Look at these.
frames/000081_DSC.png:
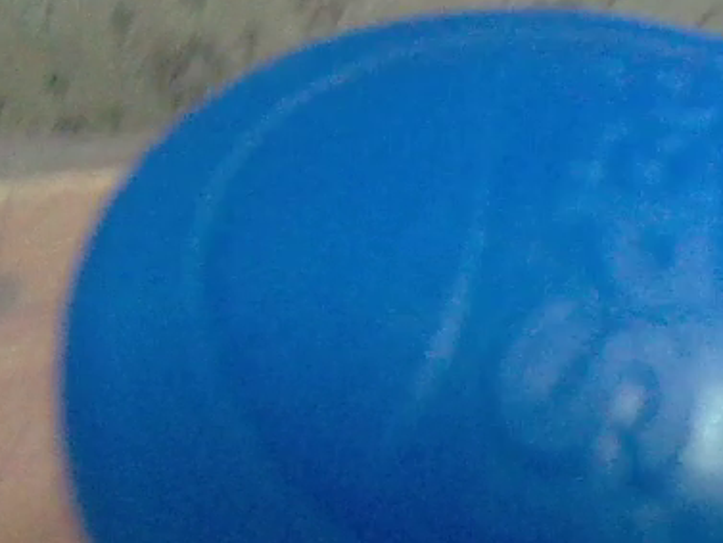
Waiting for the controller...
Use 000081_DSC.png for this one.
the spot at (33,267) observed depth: 210 mm
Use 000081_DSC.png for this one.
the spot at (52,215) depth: 198 mm
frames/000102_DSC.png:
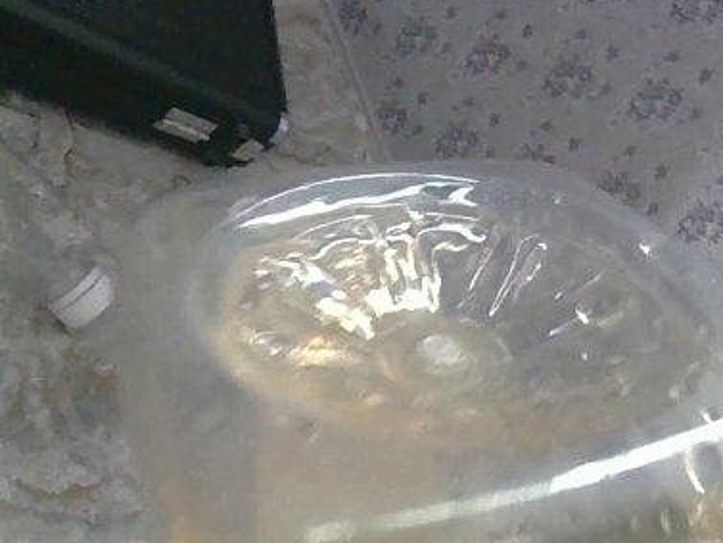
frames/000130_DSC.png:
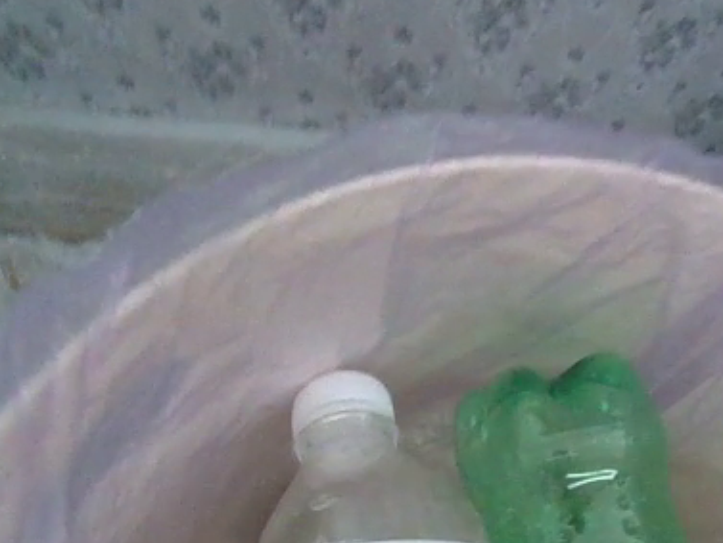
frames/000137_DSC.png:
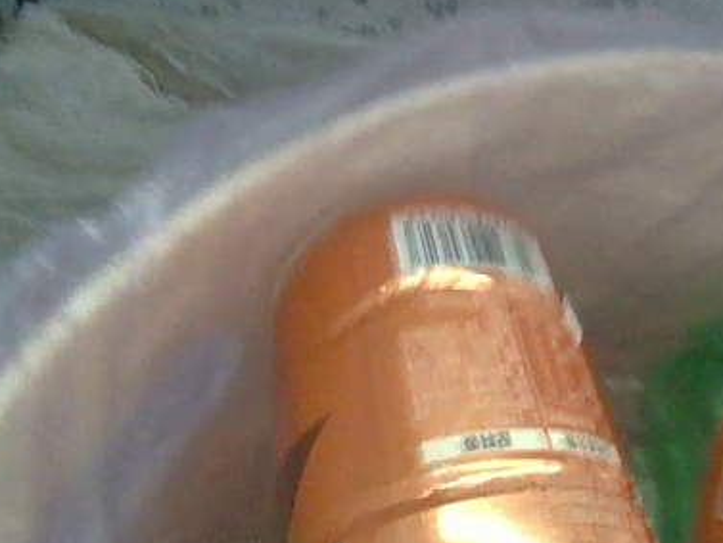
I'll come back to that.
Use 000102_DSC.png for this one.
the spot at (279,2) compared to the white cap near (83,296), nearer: The white cap near (83,296)
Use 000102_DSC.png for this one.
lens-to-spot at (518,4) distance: 711 mm
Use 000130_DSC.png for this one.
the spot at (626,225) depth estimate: 185 mm
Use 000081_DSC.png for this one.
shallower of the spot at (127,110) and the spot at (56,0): The spot at (56,0)
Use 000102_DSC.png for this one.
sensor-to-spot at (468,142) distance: 756 mm
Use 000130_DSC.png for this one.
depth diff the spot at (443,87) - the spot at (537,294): 317 mm
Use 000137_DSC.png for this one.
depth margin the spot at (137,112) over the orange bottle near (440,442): 423 mm
